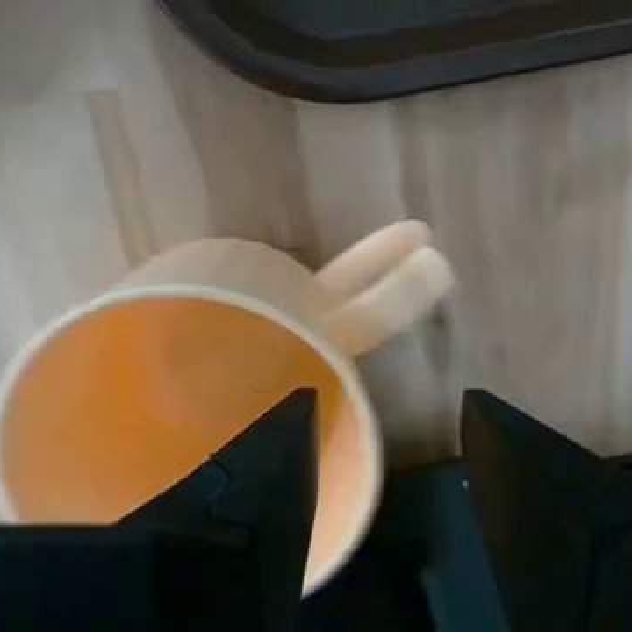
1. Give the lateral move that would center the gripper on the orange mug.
8.0 centimetres to the left
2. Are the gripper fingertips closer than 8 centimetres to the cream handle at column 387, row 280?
yep
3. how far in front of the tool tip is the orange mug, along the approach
9.1 centimetres
